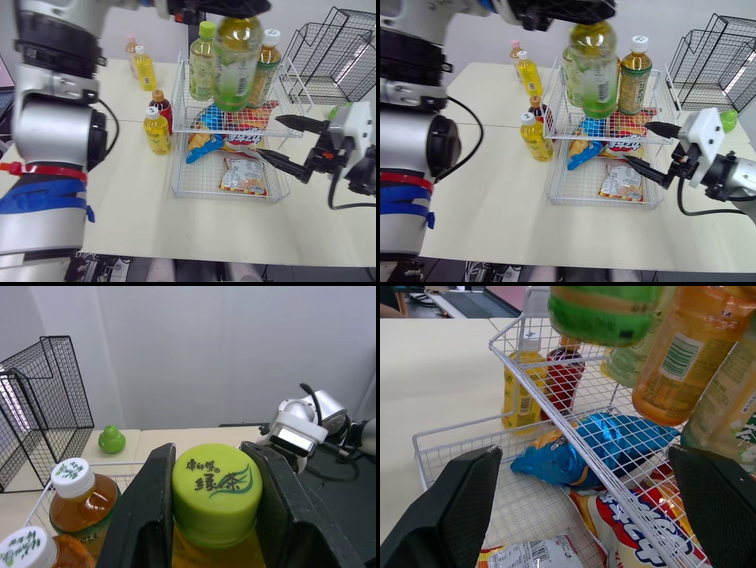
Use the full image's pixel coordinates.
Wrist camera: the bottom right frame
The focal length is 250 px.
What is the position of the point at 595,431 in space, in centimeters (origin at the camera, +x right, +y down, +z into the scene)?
(3.1, 0.6, 27.6)

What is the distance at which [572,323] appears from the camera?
13.9 centimetres

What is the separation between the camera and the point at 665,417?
228 mm

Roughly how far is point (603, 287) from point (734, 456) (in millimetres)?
150

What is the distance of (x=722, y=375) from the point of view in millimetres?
176

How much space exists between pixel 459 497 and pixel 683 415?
0.21 meters

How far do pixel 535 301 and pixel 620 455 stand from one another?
0.18 metres

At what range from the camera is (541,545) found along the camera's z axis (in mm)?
231

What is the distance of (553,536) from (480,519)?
0.22 m

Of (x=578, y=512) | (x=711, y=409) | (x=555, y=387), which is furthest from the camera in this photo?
(x=555, y=387)

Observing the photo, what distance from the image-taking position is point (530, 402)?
1.160 feet

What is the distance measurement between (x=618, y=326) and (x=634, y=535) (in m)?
0.18

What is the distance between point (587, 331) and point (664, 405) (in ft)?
0.39

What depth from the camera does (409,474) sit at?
0.29 meters

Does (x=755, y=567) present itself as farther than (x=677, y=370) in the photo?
No

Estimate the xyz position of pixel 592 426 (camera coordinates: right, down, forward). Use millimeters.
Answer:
(28, -1, 280)

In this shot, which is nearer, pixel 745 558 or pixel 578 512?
pixel 745 558

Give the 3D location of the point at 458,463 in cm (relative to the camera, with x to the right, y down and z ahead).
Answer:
(-3.3, 1.1, 7.3)

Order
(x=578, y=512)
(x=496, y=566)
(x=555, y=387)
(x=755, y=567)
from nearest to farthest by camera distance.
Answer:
(x=755, y=567)
(x=496, y=566)
(x=578, y=512)
(x=555, y=387)

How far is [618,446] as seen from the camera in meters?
0.28

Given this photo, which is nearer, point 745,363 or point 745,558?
point 745,558

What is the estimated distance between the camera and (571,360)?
1.058 ft

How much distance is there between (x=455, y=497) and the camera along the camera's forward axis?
62 mm
